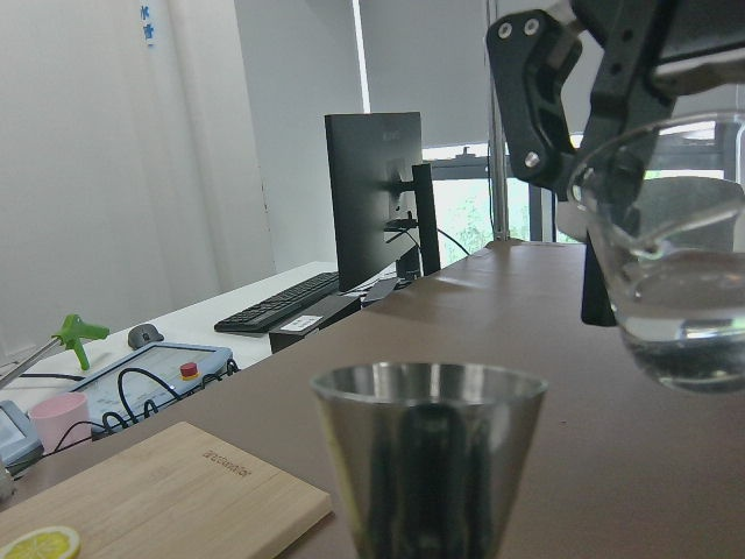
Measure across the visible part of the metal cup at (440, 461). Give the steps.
Physical span ≈ 6.4 cm
Opposite edges: (333, 461), (523, 461)
Span in pixels = 523 - 333 = 190 px
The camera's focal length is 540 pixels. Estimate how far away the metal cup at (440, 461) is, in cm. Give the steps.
Distance from the camera = focal length * physical span / span in pixels = 540 * 6.4 / 190 = 18.2 cm
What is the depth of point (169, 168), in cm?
251.6
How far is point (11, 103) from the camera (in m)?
2.172
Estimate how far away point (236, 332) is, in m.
1.218
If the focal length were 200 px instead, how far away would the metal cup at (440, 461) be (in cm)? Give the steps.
Distance from the camera = focal length * physical span / span in pixels = 200 * 6.4 / 190 = 6.7 cm
